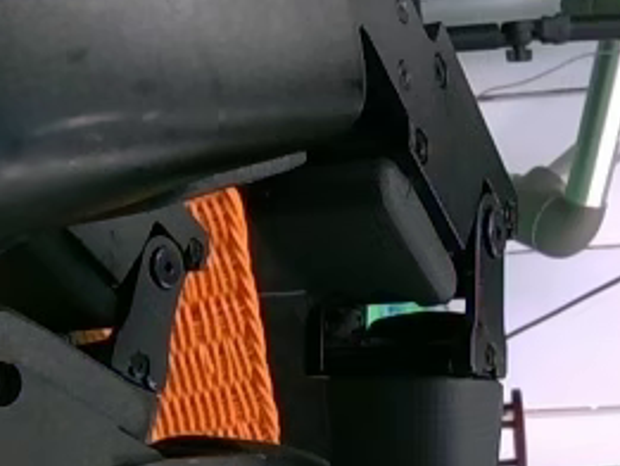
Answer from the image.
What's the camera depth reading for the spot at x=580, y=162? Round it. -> roughly 149cm
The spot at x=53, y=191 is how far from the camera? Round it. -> roughly 8cm
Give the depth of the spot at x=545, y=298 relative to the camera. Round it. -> roughly 204cm
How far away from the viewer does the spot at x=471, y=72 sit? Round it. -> roughly 186cm
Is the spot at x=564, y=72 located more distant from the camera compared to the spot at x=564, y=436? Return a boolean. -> false
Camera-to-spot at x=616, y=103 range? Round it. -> roughly 144cm
